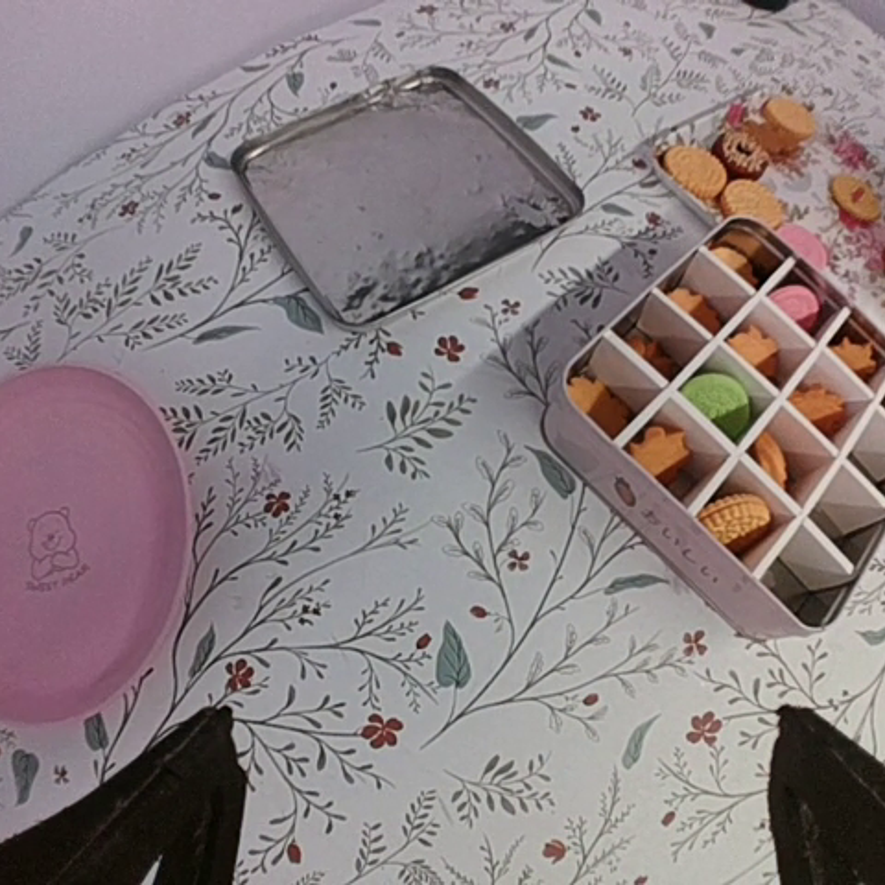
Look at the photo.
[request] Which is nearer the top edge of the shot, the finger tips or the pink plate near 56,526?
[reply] the pink plate near 56,526
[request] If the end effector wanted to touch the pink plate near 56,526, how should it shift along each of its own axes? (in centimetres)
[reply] left: 24.8, then down: 8.1, then forward: 17.2
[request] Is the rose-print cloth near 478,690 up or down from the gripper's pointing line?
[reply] down
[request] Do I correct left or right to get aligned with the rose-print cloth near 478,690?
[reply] left
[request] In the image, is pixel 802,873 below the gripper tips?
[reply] yes
